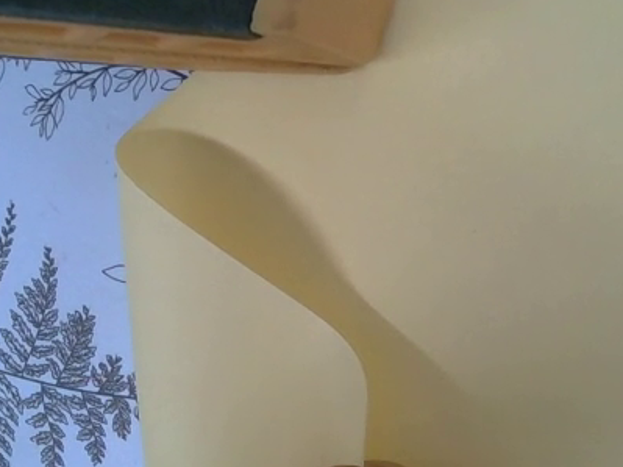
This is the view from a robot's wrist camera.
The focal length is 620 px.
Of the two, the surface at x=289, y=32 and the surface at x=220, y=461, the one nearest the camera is the surface at x=289, y=32.
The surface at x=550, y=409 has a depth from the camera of 8.8 centimetres.
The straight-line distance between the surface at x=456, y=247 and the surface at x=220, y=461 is 5.7 centimetres.
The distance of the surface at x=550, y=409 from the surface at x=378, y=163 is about 4.7 centimetres.
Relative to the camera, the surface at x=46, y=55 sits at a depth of 8.7 centimetres.
